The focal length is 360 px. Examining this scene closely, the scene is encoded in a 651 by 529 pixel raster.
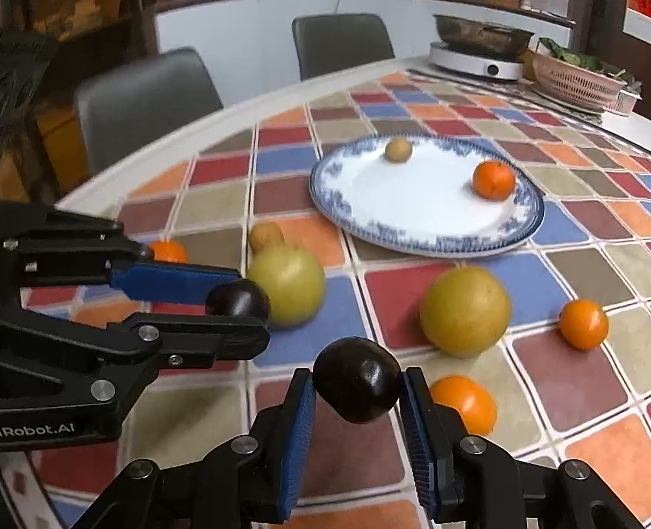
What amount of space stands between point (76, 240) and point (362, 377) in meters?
0.127

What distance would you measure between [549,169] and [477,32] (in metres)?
0.494

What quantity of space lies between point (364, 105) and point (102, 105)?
2.106ft

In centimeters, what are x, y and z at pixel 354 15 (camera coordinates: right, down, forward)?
(6.8, -77.1, 89.9)

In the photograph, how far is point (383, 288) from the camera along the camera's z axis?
0.233 metres

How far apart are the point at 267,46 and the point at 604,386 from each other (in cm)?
130.7

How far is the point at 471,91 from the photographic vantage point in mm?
610

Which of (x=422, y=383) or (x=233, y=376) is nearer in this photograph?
(x=422, y=383)

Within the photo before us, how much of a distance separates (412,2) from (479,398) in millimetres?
2133

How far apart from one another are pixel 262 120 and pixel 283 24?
89.1 cm

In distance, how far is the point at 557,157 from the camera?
39.3cm

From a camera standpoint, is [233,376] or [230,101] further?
[230,101]

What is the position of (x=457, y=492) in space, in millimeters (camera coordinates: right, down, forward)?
(27, 48, 60)

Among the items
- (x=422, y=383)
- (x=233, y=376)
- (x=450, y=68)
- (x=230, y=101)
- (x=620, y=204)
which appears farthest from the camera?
(x=230, y=101)

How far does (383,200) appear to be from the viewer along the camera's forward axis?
1.005 feet

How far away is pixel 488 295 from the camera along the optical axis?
165mm

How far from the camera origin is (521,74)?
0.692 metres

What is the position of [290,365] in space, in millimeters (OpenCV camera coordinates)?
(-20, 56, 193)

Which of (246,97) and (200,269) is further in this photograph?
(246,97)

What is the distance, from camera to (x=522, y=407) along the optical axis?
0.160m

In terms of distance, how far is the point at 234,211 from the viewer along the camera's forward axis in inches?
12.28

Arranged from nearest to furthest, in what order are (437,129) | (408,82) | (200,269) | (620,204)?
(200,269), (620,204), (437,129), (408,82)

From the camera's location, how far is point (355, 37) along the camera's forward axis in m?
0.911
